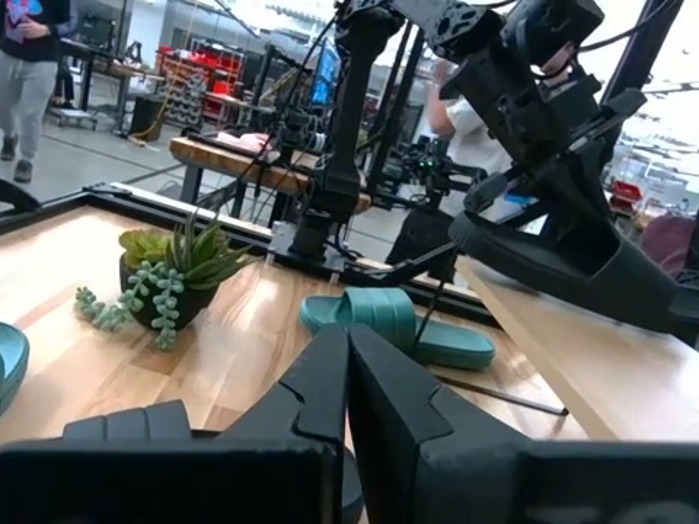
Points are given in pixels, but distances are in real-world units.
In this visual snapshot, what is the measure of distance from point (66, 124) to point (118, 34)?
1234mm

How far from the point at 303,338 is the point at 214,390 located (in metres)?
0.164

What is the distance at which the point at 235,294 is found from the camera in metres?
0.607

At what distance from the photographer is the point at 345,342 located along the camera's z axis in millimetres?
93

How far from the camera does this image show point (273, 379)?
0.454m

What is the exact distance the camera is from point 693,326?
440 mm

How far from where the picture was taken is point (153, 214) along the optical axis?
2.494 feet

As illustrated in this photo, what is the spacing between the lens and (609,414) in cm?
25.9

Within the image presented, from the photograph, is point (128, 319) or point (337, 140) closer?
point (128, 319)

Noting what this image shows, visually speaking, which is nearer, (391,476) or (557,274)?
(391,476)

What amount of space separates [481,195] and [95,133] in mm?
5748

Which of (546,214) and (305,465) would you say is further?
(546,214)

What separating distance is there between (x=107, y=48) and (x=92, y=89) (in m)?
0.564

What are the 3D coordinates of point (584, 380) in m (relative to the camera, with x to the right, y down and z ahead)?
(0.140, 0.071, 0.292)

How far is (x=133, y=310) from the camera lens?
0.441 meters

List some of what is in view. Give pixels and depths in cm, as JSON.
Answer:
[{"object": "slide", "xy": [599, 270], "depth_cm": 45.2}]

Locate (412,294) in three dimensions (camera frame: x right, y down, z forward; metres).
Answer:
(0.104, 0.055, 0.800)

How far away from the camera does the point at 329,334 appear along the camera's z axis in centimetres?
9.8
